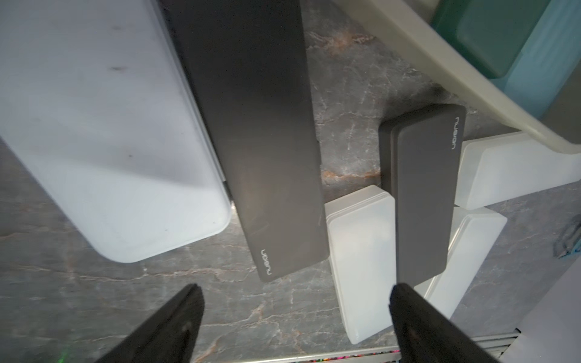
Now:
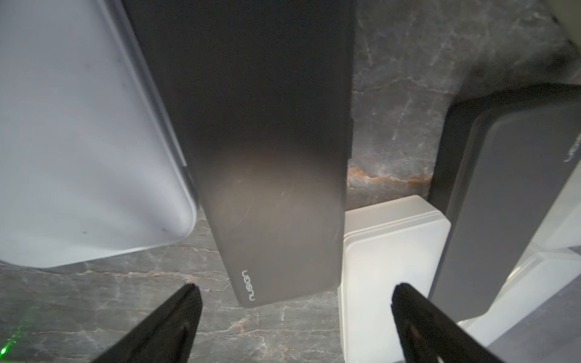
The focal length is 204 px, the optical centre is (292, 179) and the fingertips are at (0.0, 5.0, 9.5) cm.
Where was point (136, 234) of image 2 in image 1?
[195, 227]
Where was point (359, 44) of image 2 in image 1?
[316, 98]
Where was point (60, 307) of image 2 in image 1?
[120, 310]
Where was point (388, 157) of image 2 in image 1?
[348, 161]
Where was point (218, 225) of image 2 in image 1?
[245, 216]
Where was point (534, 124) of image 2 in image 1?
[424, 129]
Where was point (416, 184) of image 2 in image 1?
[371, 177]
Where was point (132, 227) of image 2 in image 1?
[193, 221]
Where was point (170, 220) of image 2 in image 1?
[216, 216]
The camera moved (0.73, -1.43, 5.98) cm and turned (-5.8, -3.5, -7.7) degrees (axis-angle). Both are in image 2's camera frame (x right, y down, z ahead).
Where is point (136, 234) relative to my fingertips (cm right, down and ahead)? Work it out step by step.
Same point in image 1: (195, 227)
Lens distortion: small
Corrected for the turn = (195, 227) rotated by (5.8, 3.5, 7.7) degrees = (207, 193)
Shift in x = 207 - 136 = 71 px
Pixels from centre = 207 - 292 = -85 px
Depth = (focal length * move right - pixels from centre * move ahead) / shift = (204 * 0.73 - (-85) * 5.98) / 71 = (148.92 - (-508.3)) / 71 = 657.22 / 71 = 9.3 cm
Right of the camera = (x - centre x) * depth / focal length = (136 - 292) * 9.3 / 204 = -7.1 cm
Down from the camera = (y - centre y) * depth / focal length = (234 - 179) * 9.3 / 204 = 2.5 cm
Offset = (right, down, depth) - fingertips = (-7.1, 2.5, 9.3) - (0.0, 5.0, 9.5) = (-7.1, -2.5, -0.2) cm
Would closing now pinch that exact spot? no
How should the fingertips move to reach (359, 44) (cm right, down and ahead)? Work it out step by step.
Same point in image 1: (316, 98)
Lens distortion: small
Corrected for the turn = (316, 98) rotated by (5.8, 3.5, 7.7) degrees = (343, 77)
Shift in y = 77 - 44 = 33 px
Pixels from centre = 77 - 179 = -102 px
Depth = (focal length * move down - pixels from centre * move ahead) / shift = (204 * (-1.43) - (-102) * 5.98) / 33 = (-291.72 - (-609.96)) / 33 = 318.24 / 33 = 9.6 cm
Right of the camera ~ 3.1 cm
Down from the camera ~ -6.0 cm
Offset = (right, down, depth) - fingertips = (3.1, -6.0, 9.6) - (0.0, 5.0, 9.5) = (3.1, -11.0, 0.1) cm
Would closing now pinch that exact spot? no
